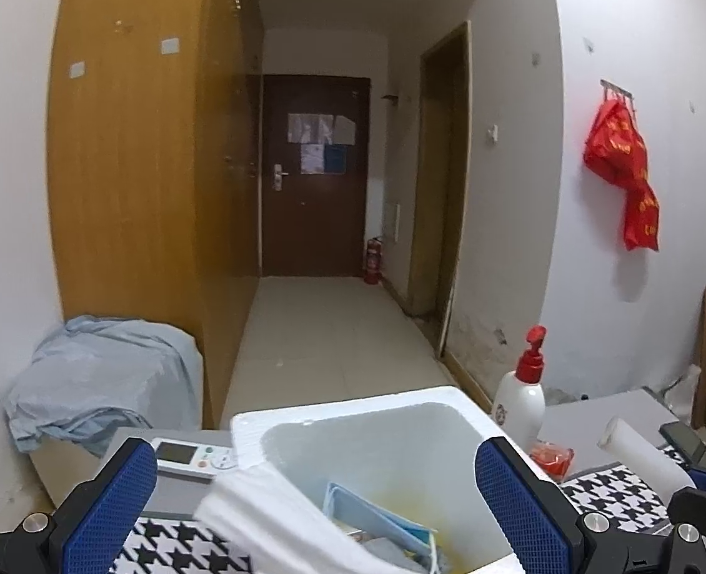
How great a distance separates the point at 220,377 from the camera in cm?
163.7

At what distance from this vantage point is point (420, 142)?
2.632 metres

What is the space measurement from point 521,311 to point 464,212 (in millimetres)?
739

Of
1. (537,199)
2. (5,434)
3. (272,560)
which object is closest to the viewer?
(272,560)

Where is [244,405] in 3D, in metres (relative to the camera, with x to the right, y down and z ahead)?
(-0.516, 0.565, 1.730)

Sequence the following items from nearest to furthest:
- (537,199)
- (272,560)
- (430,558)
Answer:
1. (272,560)
2. (430,558)
3. (537,199)

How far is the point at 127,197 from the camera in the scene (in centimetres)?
111.5

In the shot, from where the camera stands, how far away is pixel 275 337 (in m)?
2.502

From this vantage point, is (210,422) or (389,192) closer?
(210,422)

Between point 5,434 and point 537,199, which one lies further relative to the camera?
point 537,199

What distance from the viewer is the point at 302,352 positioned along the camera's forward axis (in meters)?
2.305

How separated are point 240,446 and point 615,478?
0.480m

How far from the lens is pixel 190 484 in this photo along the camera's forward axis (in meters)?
0.354

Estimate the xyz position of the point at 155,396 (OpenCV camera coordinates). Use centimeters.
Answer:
(-55.6, 30.3, 95.3)

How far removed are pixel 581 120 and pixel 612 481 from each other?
1290 millimetres

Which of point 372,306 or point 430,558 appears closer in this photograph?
point 430,558

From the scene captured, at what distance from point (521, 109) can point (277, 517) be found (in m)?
1.723

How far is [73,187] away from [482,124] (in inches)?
72.53

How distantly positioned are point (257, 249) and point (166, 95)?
250.1 cm

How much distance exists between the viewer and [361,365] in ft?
7.234

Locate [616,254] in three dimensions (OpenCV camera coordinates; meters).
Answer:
(1.116, -0.168, 1.342)

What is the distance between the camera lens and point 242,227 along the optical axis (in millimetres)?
2427

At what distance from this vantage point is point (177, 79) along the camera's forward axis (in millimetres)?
1029
